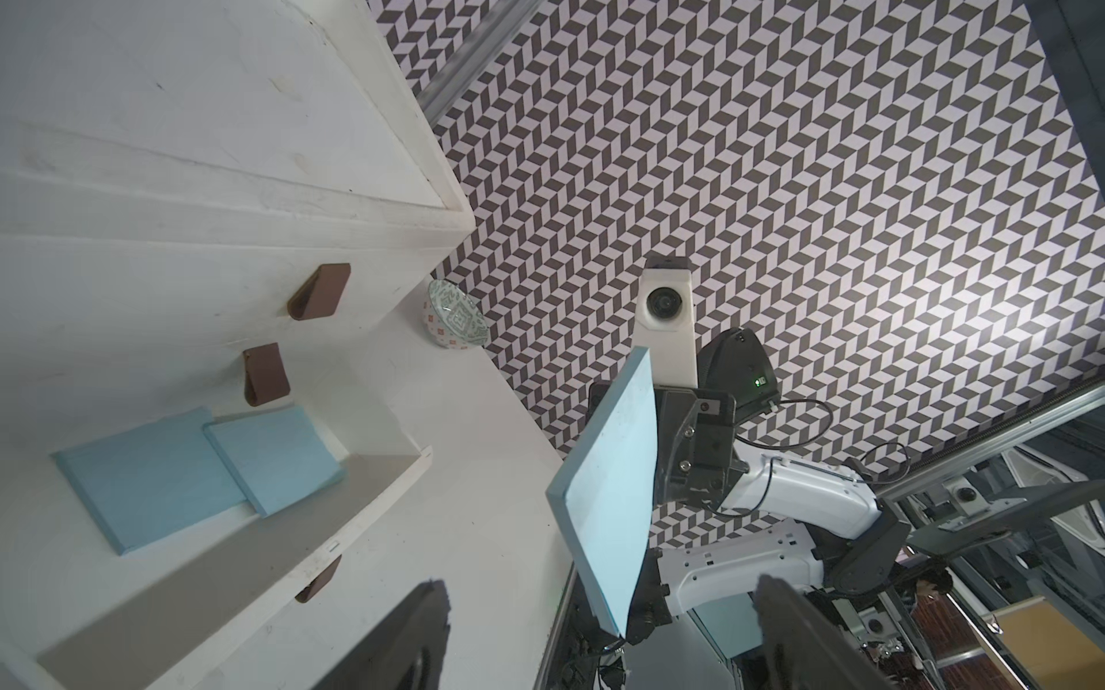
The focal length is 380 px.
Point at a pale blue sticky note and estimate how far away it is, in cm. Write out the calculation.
Position in the image: (274, 453)
Edges: (251, 416), (304, 497)
Size in the image = √((304 - 251)² + (497 - 416)²) = 97 px
Real size ≈ 7.9 cm
Depth = focal length × real size / size in the image = 380 × 7.9 / 97 = 30.9 cm
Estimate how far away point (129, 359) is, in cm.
17.3
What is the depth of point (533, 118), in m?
0.669
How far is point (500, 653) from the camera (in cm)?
43.5
